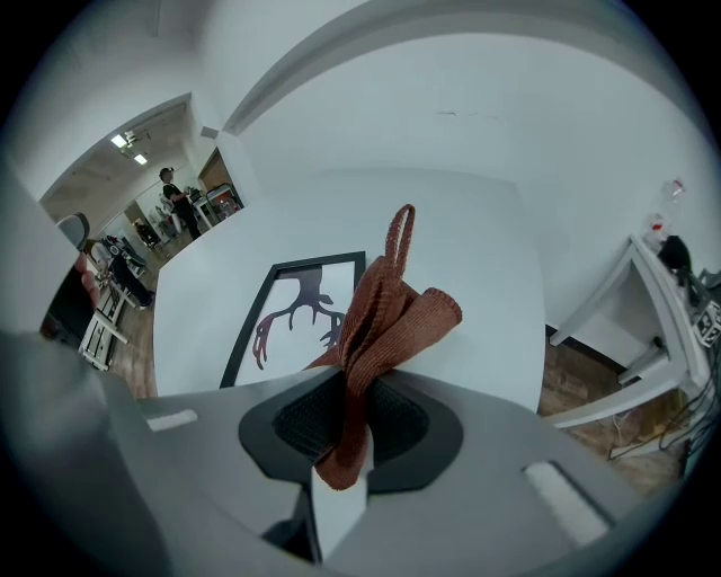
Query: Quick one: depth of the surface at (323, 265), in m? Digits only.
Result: 0.239
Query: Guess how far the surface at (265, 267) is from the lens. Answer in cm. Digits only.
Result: 27.9
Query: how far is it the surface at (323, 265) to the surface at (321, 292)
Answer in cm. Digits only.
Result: 5.0
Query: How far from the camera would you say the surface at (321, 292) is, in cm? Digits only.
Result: 20.6
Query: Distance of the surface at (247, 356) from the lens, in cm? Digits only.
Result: 16.1
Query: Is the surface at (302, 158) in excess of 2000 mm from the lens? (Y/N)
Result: N
